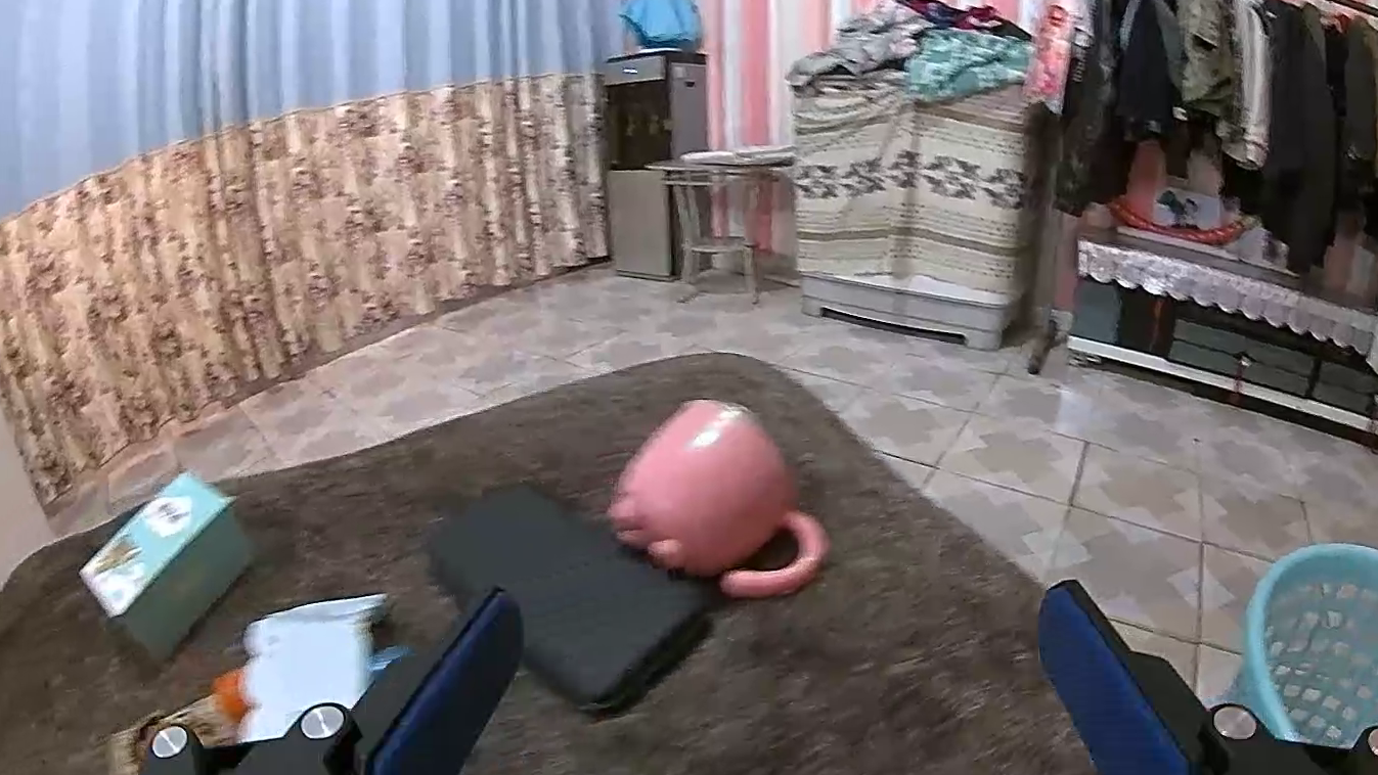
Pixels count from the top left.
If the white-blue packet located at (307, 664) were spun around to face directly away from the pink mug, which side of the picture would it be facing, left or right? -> left
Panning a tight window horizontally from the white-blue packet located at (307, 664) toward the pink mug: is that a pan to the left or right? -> right
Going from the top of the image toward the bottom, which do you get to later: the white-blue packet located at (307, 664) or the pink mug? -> the white-blue packet
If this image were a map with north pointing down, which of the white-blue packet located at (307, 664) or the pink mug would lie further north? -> the white-blue packet
